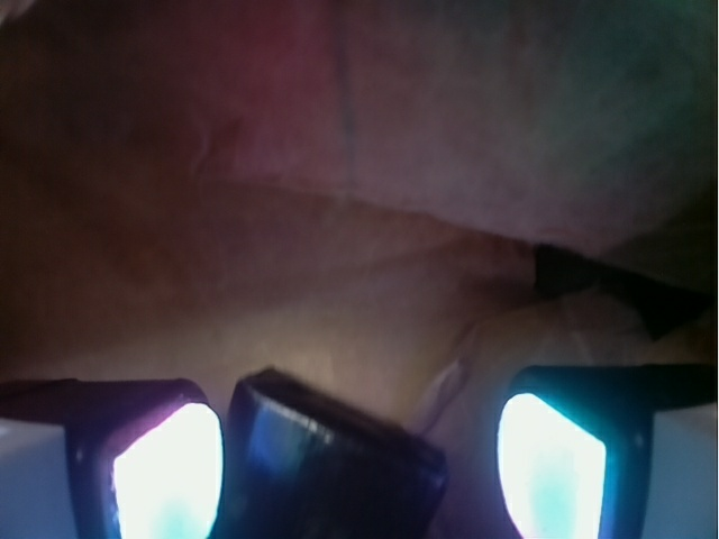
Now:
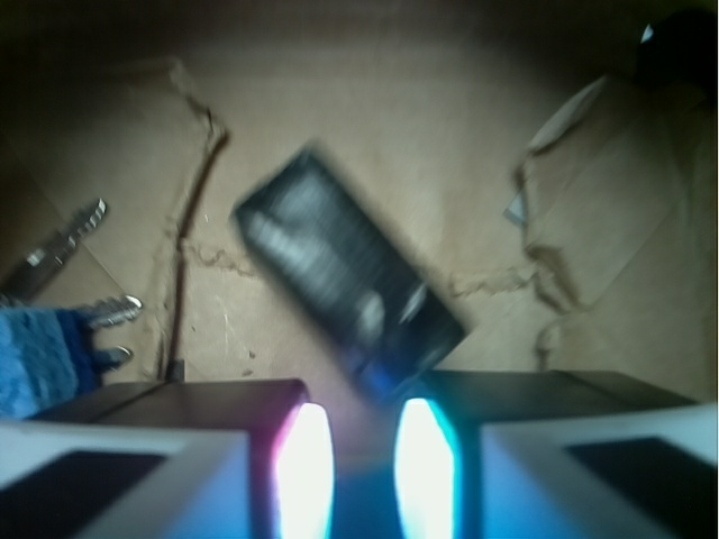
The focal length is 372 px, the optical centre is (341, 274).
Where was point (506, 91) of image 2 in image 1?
[379, 341]
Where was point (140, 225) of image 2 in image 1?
out of view
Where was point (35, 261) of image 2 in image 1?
out of view
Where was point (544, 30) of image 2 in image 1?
[412, 252]
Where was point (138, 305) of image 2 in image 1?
out of view
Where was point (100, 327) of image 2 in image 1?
out of view
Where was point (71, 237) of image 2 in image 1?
out of view
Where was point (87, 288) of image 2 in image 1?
out of view
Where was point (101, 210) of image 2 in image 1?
out of view
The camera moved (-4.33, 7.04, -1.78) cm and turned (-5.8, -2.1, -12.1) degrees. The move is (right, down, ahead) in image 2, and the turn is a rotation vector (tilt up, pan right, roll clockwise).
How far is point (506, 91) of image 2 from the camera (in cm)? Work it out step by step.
In image 1: (379, 341)
Lens distortion: small
With the camera's turn undone = (379, 341) rotated by (5.8, 2.1, 12.1) degrees = (381, 311)
Shift in y = 311 - 91 = 220 px
Pixels from centre = 311 - 274 = 37 px
Depth = (focal length * move down - pixels from centre * move ahead) / shift = (372 * 7.04 - 37 * (-1.78)) / 220 = (2618.88 - (-65.86)) / 220 = 2684.74 / 220 = 12.2 cm
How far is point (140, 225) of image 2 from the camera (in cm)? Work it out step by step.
In image 1: out of view, so can't triangulate
Estimated depth ≈ 10.5 cm
